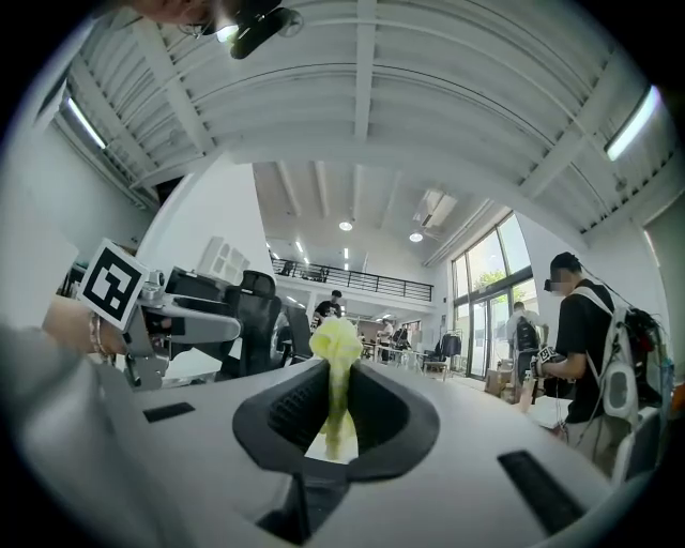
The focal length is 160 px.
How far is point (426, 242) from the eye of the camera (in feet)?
22.157

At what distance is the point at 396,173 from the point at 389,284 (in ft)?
14.122

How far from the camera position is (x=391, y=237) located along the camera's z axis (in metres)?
7.048

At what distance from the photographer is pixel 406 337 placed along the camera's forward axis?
265.8 cm

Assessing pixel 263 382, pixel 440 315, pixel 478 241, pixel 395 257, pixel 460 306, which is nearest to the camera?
pixel 263 382

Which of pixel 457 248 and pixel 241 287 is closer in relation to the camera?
pixel 241 287

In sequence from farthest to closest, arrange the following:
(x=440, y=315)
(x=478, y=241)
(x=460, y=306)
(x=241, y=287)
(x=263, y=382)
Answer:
(x=440, y=315)
(x=460, y=306)
(x=478, y=241)
(x=241, y=287)
(x=263, y=382)

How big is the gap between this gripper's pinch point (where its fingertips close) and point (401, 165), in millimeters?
1734

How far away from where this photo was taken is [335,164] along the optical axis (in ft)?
15.654

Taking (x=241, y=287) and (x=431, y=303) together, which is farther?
(x=431, y=303)

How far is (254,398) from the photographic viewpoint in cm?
5.5

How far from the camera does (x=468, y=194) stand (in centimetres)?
403.8

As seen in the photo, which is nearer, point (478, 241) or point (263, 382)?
point (263, 382)

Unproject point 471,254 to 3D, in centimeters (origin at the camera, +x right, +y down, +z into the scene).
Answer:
(468.1, -95.2, 490.9)

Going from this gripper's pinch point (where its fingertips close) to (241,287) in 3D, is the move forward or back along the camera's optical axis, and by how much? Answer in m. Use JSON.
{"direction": "forward", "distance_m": 0.992}

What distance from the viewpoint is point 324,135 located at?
1.210 m

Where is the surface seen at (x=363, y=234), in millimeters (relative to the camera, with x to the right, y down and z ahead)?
(932, -2032, 7026)

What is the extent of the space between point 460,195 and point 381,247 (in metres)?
3.770

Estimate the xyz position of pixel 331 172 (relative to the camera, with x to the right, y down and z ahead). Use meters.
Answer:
(-0.398, -3.803, 5.076)

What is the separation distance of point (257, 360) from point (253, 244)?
124.28 inches

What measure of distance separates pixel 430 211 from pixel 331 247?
4.206m

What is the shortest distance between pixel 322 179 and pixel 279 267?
4.091 meters

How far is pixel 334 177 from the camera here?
5244 millimetres

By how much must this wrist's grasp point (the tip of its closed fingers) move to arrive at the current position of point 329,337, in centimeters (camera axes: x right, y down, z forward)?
(-0.2, -1.4, 0.0)

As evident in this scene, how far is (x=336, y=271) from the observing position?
703.7cm

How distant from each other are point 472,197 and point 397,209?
2.714 metres

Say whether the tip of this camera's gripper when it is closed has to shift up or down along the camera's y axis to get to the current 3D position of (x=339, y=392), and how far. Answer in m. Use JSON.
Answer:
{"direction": "down", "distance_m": 0.022}
